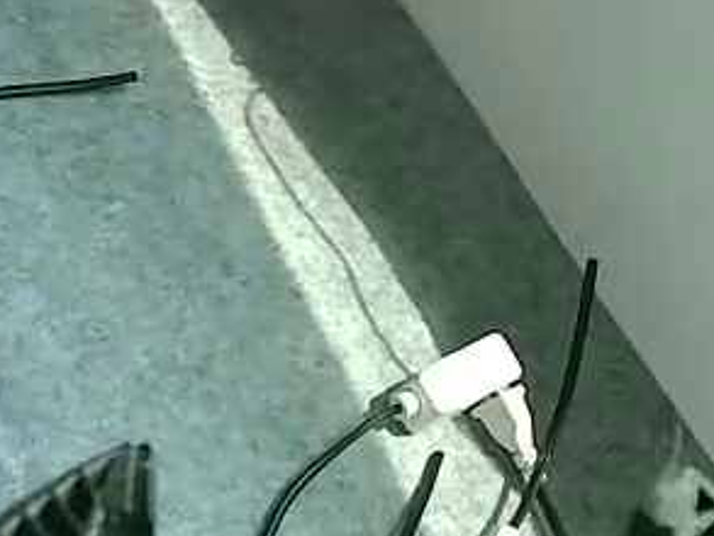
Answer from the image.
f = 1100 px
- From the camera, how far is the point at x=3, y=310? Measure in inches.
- 15.6 in
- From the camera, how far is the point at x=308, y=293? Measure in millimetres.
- 463 mm
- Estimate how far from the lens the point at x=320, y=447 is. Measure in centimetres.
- 42.5 cm
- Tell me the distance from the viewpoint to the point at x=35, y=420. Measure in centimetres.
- 38.0 cm
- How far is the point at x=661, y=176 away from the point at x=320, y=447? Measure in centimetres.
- 19.5 cm
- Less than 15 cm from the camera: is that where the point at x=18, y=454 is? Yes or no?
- no
